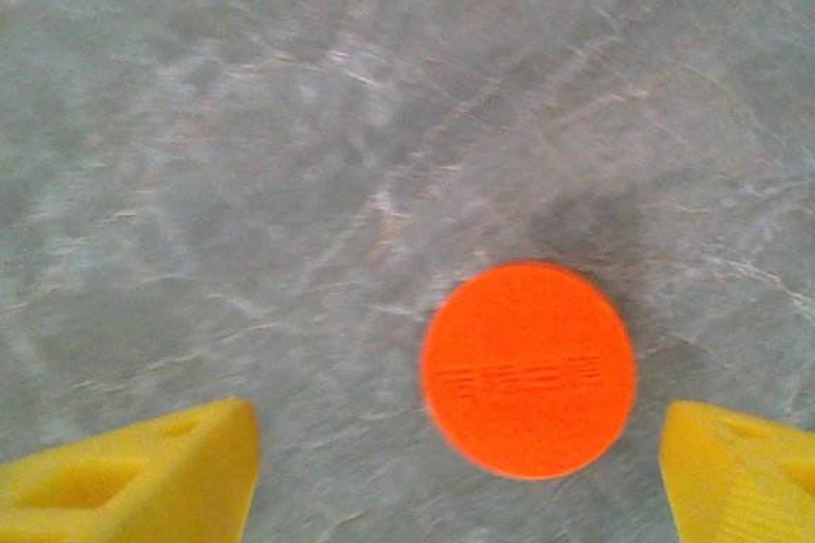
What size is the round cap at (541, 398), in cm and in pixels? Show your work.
Actual size ≈ 4.9 cm
Edge pixels: (480, 276), (576, 468)
Size in the image = √((576 − 480)² + (468 − 276)²) = 215 px
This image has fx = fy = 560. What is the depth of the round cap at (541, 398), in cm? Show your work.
Depth = focal length × actual size ÷ size in the image = 560 × 4.9 ÷ 215 = 12.8 cm
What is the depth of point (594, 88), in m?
0.146
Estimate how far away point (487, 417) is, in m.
0.131
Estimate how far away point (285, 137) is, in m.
0.165
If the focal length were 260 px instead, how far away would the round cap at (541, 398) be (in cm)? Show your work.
Depth = focal length × actual size ÷ size in the image = 260 × 4.9 ÷ 215 = 5.9 cm
